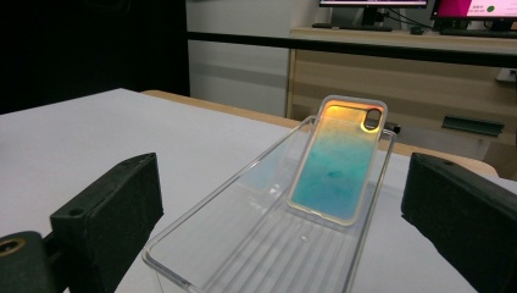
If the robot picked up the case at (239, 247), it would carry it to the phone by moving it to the right in the frame.
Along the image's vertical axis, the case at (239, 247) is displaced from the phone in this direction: down.
